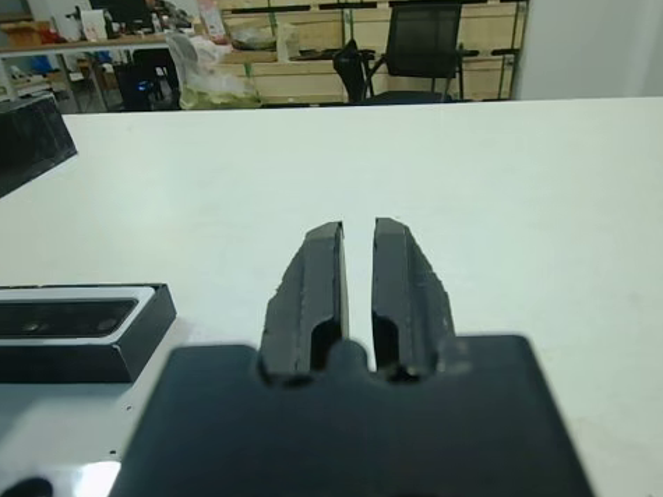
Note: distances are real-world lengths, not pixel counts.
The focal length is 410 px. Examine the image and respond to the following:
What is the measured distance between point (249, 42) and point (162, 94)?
1.997 meters

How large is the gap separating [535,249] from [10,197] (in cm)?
46.8

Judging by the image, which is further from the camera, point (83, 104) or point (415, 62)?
point (83, 104)

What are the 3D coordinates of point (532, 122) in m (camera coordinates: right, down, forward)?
(0.262, -0.165, 0.523)

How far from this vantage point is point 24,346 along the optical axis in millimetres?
186

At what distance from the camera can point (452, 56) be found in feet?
7.249

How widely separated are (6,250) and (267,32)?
2.969 m

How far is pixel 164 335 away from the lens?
21.6 cm

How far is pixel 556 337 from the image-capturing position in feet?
0.640

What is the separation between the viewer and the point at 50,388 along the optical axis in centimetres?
19.4

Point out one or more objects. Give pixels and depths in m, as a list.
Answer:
- monitor (115, 0): 3.929 m
- white table (624, 211): 0.298 m
- black office chair (422, 49): 2.290 m

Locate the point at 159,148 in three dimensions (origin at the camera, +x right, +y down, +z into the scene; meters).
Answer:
(-0.212, -0.124, 0.529)

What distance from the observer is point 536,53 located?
229.6 centimetres

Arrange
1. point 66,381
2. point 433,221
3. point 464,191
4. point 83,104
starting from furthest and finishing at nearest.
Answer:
point 83,104 → point 464,191 → point 433,221 → point 66,381

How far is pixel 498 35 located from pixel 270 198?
2576mm

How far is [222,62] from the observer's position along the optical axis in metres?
2.669

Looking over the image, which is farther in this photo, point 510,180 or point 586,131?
point 586,131

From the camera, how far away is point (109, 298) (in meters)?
0.212
